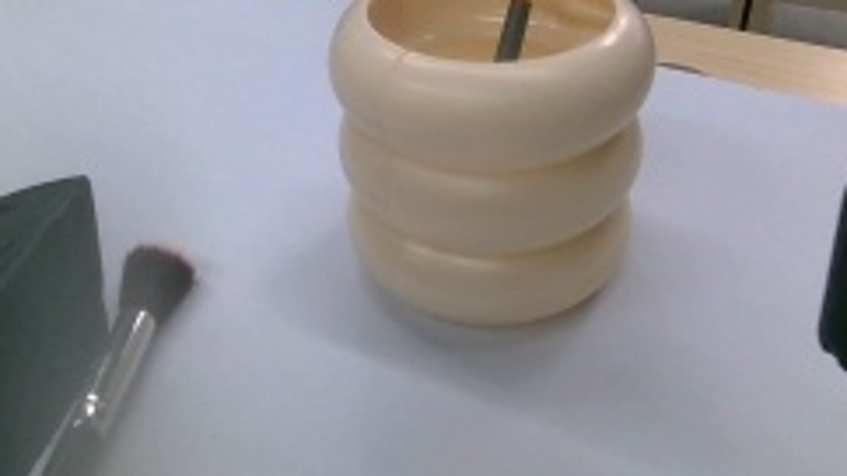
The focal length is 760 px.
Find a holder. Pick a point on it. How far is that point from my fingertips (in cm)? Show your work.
Where the fingertips would meet: at (454, 196), depth ≈ 11.2 cm
Holder: at (495, 138), depth ≈ 20.9 cm
Ahead = object depth - fingertip depth = 20.9 - 11.2 = 9.7 cm
Right of the fingertips ≈ 1.9 cm
Down from the fingertips ≈ -1.0 cm
Total distance = sqrt(ahead^2 + right^2 + down^2) = sqrt(9.7^2 + 1.9^2 + (-1.0)^2) = 9.9 cm
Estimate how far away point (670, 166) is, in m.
0.327
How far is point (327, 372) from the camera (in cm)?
24.8
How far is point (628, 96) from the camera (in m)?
0.219
